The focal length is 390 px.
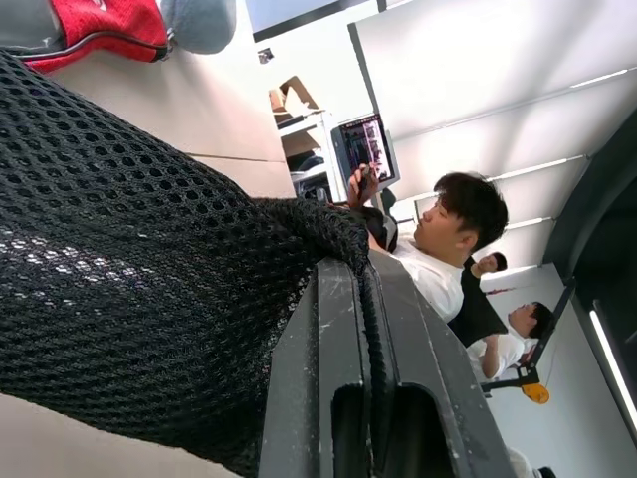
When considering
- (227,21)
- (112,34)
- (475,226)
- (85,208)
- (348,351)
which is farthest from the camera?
(475,226)

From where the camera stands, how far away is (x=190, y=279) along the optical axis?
8.6 centimetres

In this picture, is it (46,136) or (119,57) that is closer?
(46,136)

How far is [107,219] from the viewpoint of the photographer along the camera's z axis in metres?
0.084

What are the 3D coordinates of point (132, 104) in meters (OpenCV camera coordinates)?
(-0.136, -0.101, 0.286)

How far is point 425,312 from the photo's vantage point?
0.070m

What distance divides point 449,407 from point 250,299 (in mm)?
53

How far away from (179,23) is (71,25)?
0.141m

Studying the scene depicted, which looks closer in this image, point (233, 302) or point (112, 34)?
point (233, 302)

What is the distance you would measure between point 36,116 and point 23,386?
61 millimetres

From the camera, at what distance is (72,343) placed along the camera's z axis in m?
0.077

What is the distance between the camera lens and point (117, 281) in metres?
0.081

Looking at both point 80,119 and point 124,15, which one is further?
point 124,15

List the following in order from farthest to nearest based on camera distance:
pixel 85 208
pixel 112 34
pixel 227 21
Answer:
pixel 227 21, pixel 112 34, pixel 85 208

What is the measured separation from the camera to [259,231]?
0.311ft

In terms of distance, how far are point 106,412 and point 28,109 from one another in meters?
0.073

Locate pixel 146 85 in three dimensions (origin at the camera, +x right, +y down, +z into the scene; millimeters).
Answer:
(-136, -124, 310)

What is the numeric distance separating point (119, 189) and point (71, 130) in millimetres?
21

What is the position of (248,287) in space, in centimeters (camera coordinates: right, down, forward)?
(-1.6, 1.1, 9.3)

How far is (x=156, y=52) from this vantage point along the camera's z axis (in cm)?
29.6

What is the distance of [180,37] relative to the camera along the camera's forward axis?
35.3cm

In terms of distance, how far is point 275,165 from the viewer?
1.918ft
